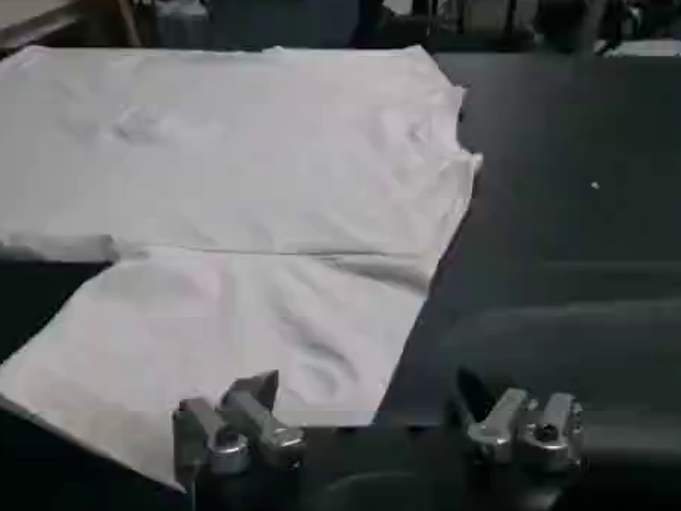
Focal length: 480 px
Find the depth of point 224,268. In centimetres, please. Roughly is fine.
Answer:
29 centimeters
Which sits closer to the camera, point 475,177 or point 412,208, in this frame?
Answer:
point 412,208
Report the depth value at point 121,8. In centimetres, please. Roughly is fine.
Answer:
114 centimeters
